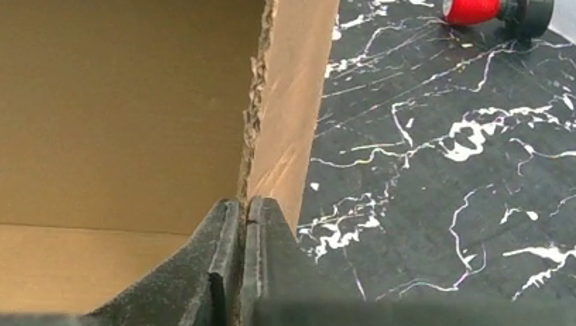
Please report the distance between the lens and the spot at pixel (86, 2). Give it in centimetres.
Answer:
19.1 cm
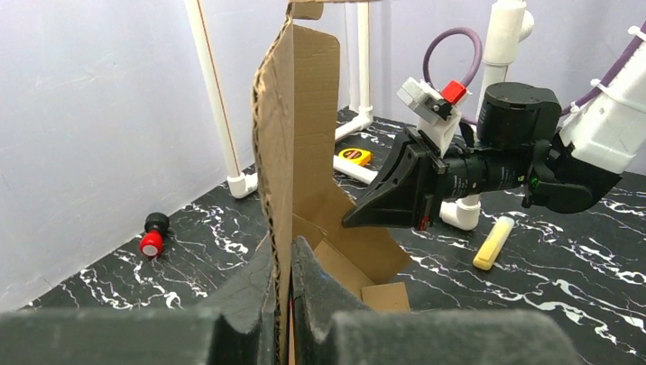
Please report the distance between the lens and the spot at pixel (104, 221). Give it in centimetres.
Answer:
62.7 cm
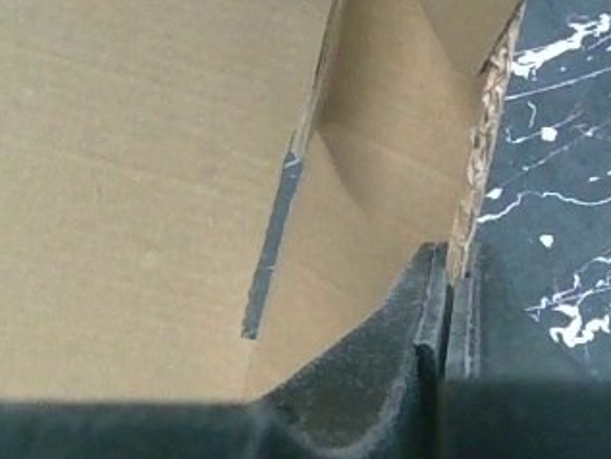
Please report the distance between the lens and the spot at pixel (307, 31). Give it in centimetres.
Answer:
23.2 cm
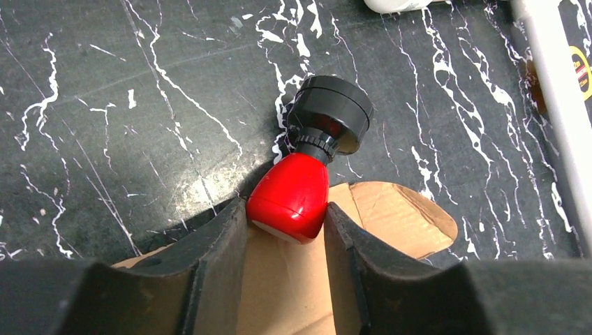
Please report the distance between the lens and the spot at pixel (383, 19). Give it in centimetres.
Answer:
21.3 cm
